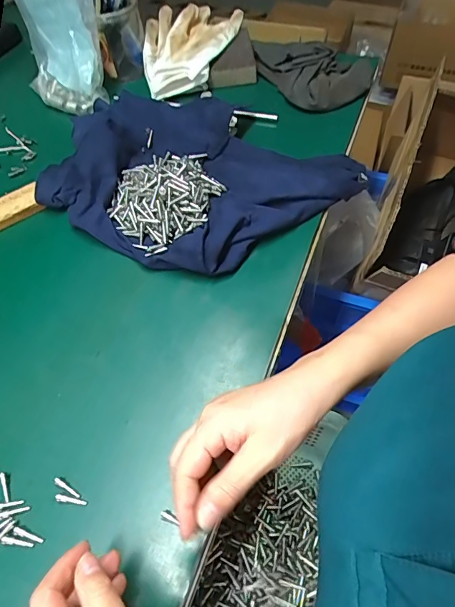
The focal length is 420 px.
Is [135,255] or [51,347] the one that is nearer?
[51,347]

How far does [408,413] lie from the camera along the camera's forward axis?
0.691 feet

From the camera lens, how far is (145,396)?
0.37 metres

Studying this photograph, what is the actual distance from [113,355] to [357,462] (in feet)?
0.82

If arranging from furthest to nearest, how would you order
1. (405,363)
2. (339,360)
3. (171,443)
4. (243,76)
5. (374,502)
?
(243,76) → (171,443) → (339,360) → (405,363) → (374,502)

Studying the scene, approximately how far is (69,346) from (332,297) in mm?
440

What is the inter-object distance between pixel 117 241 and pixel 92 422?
0.629ft

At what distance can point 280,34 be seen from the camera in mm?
981

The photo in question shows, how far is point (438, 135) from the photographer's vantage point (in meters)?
0.71

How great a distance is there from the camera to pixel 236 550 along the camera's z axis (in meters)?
0.39

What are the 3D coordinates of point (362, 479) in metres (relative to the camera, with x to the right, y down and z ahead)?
(0.068, 0.088, 0.207)

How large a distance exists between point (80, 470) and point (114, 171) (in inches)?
12.76

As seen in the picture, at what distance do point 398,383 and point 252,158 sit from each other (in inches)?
13.82

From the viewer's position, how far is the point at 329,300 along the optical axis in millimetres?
694

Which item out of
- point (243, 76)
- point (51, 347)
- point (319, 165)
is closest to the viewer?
point (51, 347)

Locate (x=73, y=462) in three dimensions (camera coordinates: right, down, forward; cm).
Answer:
(-12.8, 13.2, 34.0)

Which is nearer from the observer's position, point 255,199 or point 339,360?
point 339,360

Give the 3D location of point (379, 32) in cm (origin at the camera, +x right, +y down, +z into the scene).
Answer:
(74.3, -132.4, 206.7)

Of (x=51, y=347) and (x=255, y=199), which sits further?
(x=255, y=199)

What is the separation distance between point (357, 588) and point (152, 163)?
0.47 metres

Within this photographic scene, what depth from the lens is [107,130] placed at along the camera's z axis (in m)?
0.48

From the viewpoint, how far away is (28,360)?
38.6cm

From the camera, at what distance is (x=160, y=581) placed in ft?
0.97
